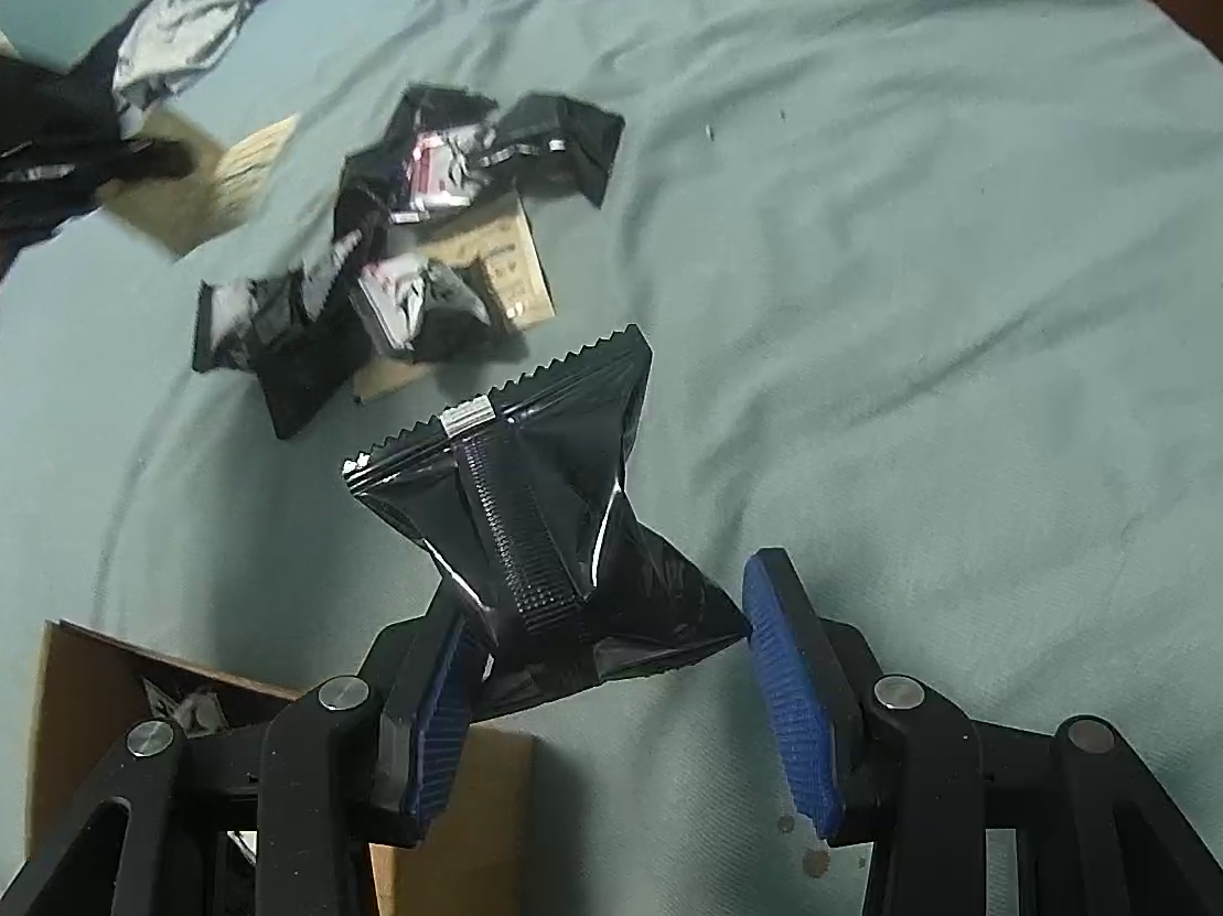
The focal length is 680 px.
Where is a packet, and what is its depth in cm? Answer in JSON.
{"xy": [511, 487], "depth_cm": 10.5}
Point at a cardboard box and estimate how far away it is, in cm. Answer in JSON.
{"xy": [450, 895], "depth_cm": 13.2}
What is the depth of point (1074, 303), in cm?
19.6
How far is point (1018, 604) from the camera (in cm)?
16.1
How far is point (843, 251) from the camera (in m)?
0.235
